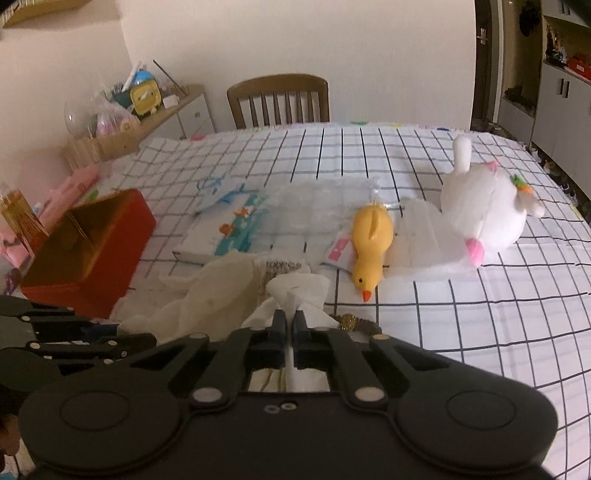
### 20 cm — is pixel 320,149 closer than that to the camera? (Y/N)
N.

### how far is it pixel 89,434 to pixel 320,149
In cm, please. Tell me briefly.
The distance of pixel 89,434 from pixel 320,149 is about 48.7 cm.

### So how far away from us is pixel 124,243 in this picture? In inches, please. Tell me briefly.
Looking through the camera, pixel 124,243 is about 11.8 in away.

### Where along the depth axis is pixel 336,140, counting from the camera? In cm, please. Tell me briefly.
The estimated depth of pixel 336,140 from the camera is 47.7 cm.

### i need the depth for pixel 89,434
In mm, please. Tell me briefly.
Relative to the camera, pixel 89,434 sits at a depth of 34 mm.

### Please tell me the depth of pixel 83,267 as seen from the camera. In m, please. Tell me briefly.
Looking through the camera, pixel 83,267 is about 0.360 m away.

